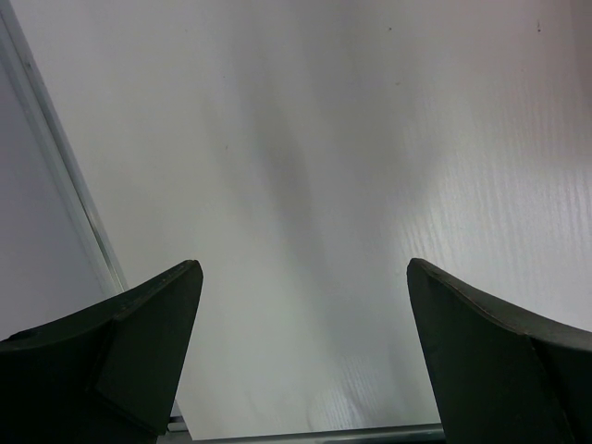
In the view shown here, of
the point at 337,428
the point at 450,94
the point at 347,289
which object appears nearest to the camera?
the point at 450,94

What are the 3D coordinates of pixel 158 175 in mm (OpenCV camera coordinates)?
(-114, -38, 289)

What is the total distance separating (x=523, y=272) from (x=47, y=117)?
0.40m

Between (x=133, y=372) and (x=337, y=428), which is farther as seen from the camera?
(x=337, y=428)

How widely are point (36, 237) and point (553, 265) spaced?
430mm

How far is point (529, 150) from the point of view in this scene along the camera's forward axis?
22.7 cm

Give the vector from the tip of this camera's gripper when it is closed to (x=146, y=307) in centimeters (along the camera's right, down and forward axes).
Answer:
(-4.4, 0.5, -4.9)

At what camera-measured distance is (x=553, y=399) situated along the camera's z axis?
0.201 ft

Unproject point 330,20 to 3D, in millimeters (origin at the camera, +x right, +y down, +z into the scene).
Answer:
(19, -130, 232)

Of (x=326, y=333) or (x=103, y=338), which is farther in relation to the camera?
(x=326, y=333)

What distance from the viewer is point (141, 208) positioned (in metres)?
0.30

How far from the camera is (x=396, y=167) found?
9.73 inches

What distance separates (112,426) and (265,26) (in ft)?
0.79

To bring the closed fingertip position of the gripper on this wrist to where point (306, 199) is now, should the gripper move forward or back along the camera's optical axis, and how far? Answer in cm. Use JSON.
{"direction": "forward", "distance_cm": 11.8}

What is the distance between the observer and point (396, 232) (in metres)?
0.26

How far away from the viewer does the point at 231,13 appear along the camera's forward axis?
0.799 ft

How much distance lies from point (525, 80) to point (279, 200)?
17.6 cm

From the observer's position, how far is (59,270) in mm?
349

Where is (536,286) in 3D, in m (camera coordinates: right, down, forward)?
(0.163, 0.044, 0.248)

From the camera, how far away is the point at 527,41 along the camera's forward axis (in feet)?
0.69

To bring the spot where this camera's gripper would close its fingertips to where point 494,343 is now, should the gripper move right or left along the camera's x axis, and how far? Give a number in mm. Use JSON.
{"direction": "right", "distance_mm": 42}

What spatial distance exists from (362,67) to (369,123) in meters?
0.04

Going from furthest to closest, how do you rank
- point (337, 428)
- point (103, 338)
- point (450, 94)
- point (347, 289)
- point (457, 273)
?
point (337, 428) → point (347, 289) → point (457, 273) → point (450, 94) → point (103, 338)

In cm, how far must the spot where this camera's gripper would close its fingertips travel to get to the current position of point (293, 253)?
13.2

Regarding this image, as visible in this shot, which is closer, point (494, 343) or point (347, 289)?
point (494, 343)

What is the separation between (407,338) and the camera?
0.28m

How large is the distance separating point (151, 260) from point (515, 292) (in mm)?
288
